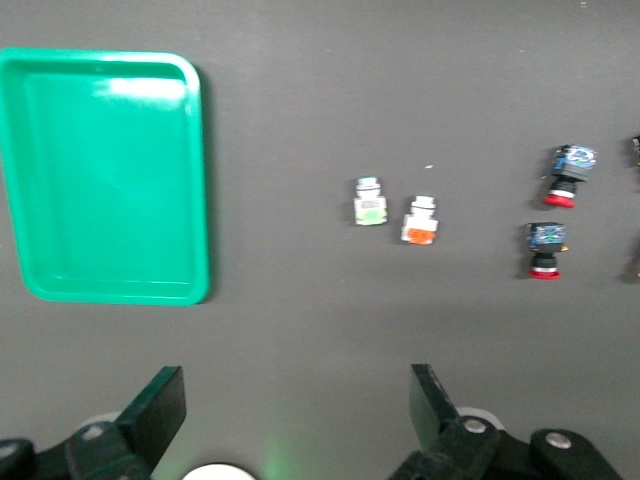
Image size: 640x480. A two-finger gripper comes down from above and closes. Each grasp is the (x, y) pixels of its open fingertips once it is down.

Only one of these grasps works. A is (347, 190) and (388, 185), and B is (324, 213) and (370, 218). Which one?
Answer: A

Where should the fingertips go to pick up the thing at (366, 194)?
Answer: [[347, 201], [390, 198]]

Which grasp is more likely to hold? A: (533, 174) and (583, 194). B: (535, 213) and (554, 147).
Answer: A

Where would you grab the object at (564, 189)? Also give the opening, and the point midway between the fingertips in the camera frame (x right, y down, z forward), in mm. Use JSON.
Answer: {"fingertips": [[553, 208], [574, 141]], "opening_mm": 89, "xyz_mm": [320, -91, 512]}

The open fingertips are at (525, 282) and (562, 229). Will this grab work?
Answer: No

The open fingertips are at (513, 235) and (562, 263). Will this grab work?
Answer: Yes

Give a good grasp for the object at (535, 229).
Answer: [[519, 251], [569, 244]]

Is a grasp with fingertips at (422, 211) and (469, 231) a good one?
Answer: No

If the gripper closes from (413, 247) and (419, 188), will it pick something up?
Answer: Yes

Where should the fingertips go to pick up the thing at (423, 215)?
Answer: [[398, 213], [439, 224]]

